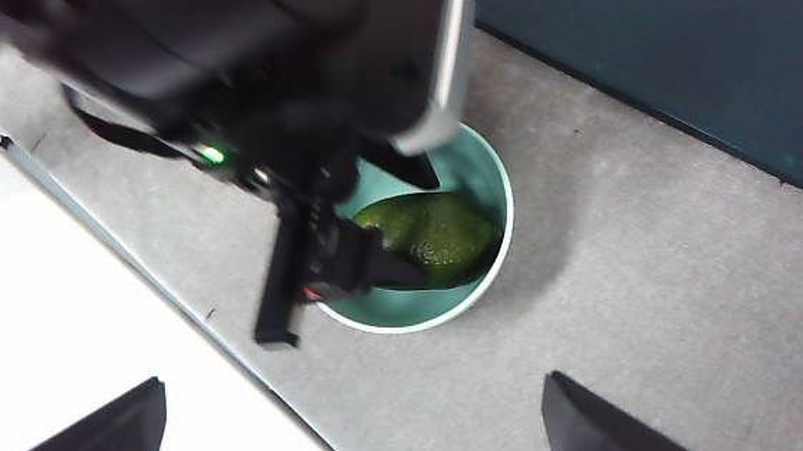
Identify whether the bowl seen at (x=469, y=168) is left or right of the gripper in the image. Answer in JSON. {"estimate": "right"}
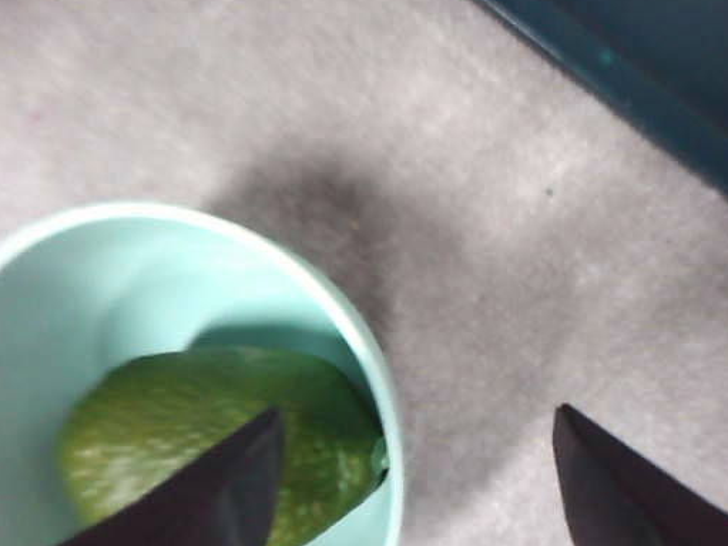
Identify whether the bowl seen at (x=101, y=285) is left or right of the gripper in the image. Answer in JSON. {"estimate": "left"}
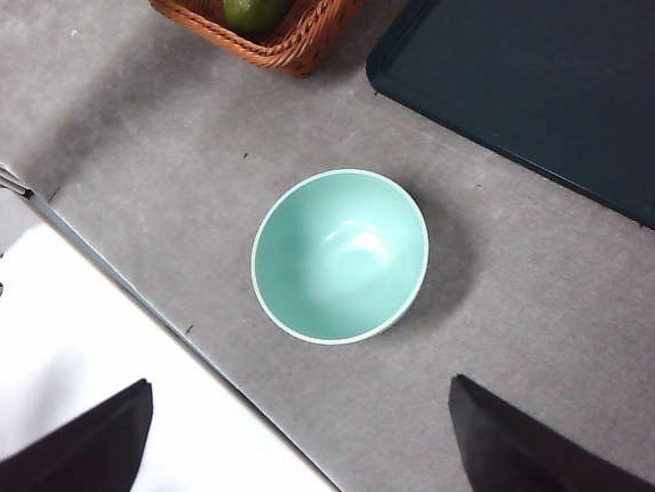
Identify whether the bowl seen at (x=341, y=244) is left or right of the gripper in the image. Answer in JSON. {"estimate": "right"}
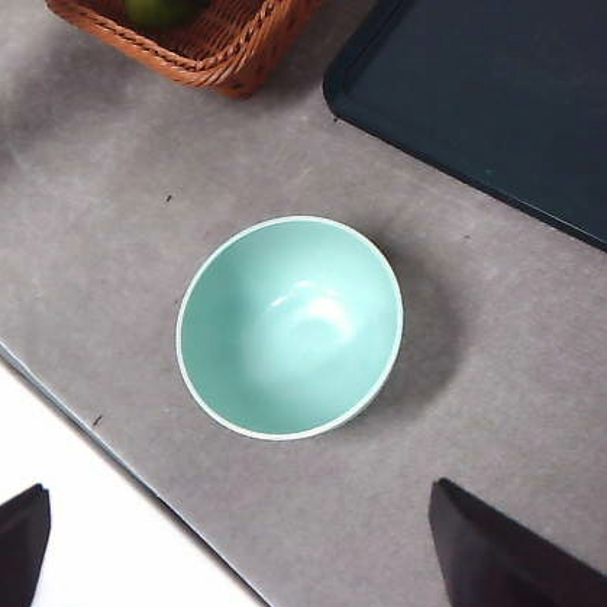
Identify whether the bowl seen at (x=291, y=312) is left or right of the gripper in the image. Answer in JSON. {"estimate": "right"}
